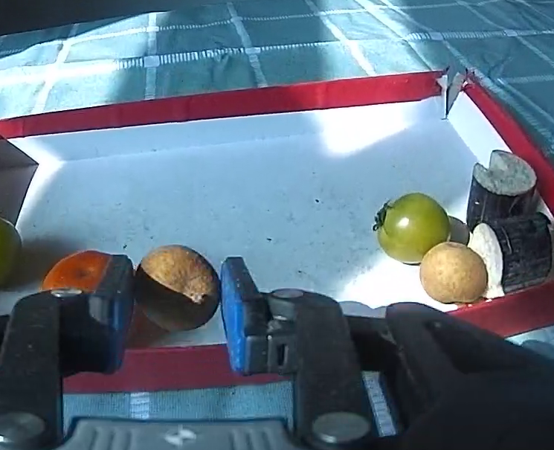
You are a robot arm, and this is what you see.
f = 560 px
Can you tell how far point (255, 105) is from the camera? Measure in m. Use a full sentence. The camera is separated from point (255, 105) by 0.344 m.
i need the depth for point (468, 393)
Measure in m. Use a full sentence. Point (468, 393) lies at roughly 0.073 m from the camera.
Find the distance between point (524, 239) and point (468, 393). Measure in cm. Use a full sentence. The real-world distance between point (524, 239) and point (468, 393) is approximately 17.6 cm.
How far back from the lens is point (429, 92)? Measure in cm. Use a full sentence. Seen from the camera, point (429, 92) lies at a depth of 35.8 cm.
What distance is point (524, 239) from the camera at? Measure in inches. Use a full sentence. Relative to the camera, point (524, 239) sits at a depth of 9.0 in.
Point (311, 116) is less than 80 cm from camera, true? yes
